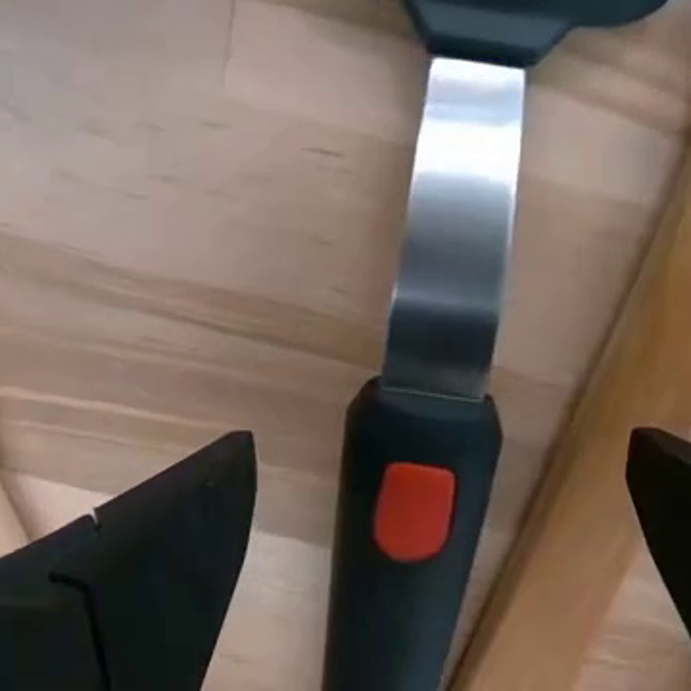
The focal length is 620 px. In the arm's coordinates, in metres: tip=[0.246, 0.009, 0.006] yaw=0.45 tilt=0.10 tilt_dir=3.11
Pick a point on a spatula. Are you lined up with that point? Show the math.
Spatula: pixel (440, 384)
Where the gripper would land: (453, 451)
Error right in the image ~ -0.002 m
Error up in the image ~ 0.011 m
Image right, in the arm's axes = (cos(yaw), sin(yaw)) = (cos(0.45), sin(0.45)) = (0.900, 0.435)
Image up, in the arm's axes = (-sin(yaw), cos(yaw)) = (-0.435, 0.900)
Move = error right * image right + error up * image up = -0.002 * (0.900, 0.435) + 0.011 * (-0.435, 0.900) = (-0.007, 0.009) m
Target = tip + move = (0.246, 0.009) + (-0.007, 0.009) = (0.239, 0.018) m
Distance to move = sqrt((-0.007)**2 + 0.009**2) = 0.011 m
Lined up (within 0.02 m)? 0.011 < 0.02, so yes
